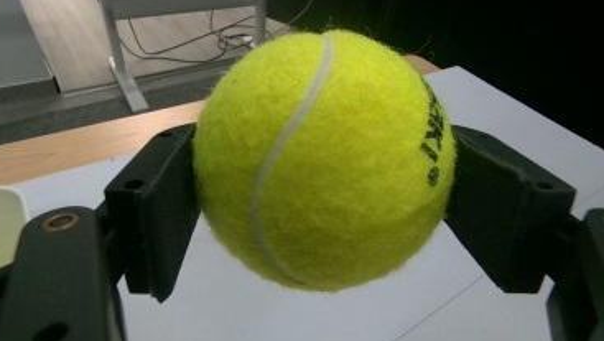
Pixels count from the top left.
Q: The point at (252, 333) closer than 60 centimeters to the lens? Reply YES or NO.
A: YES
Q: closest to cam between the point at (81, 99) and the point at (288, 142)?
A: the point at (288, 142)
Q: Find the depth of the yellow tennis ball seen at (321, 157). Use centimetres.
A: around 7.7 centimeters
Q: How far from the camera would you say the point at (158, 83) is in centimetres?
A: around 179.2 centimeters
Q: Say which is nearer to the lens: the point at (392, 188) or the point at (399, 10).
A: the point at (392, 188)
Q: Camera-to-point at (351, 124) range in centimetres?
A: around 7.7 centimeters
